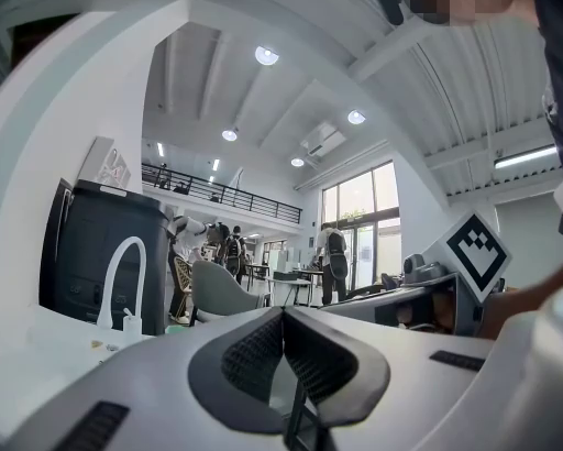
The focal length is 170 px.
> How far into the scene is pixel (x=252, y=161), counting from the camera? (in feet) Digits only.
20.0
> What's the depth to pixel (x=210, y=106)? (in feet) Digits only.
14.3
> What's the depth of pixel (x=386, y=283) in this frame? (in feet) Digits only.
6.2
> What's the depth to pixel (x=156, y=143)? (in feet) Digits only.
15.7
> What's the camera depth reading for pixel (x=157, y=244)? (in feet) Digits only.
2.3
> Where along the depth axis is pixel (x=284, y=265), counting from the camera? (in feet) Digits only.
22.4
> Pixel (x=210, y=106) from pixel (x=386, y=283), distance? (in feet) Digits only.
20.6
